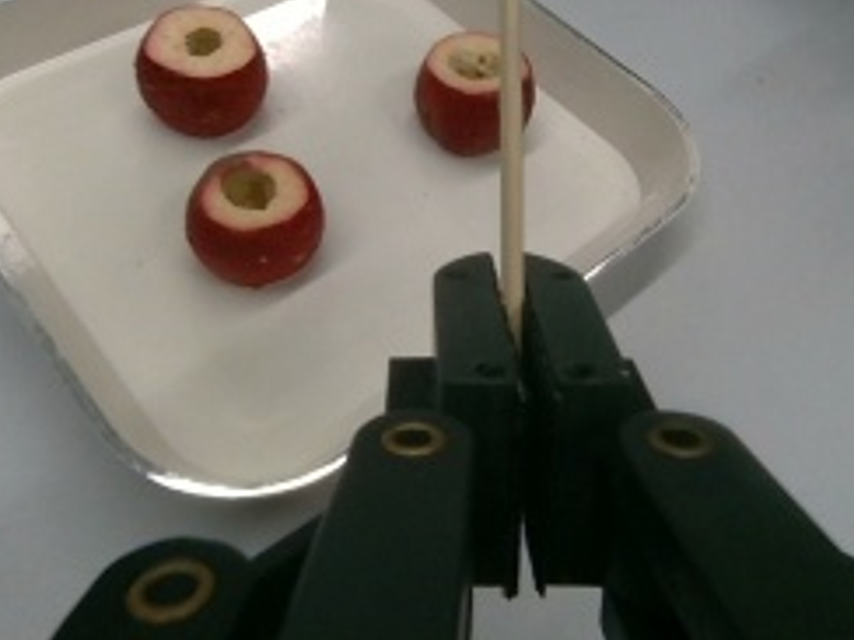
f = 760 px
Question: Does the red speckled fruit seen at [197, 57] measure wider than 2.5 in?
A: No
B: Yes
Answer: A

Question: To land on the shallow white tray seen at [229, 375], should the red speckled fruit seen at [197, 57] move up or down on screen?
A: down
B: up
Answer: A

